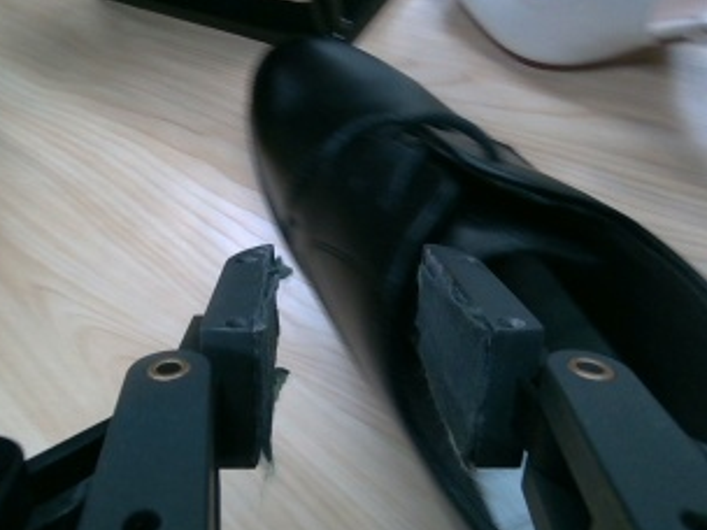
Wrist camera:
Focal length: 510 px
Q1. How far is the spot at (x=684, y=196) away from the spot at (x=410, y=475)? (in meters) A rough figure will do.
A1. 0.16 meters or so.

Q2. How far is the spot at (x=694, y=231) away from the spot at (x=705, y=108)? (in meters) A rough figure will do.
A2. 0.07 meters or so.

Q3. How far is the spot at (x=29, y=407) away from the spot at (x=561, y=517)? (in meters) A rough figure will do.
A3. 0.25 meters or so.

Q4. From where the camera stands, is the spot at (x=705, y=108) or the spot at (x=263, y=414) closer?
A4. The spot at (x=263, y=414) is the nearer one.

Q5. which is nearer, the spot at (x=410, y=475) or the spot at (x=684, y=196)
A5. The spot at (x=410, y=475) is closer.

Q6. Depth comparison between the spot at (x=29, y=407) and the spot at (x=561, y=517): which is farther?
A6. I'd go with the spot at (x=29, y=407).

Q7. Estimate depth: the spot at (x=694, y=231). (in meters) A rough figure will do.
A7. Roughly 0.21 meters.

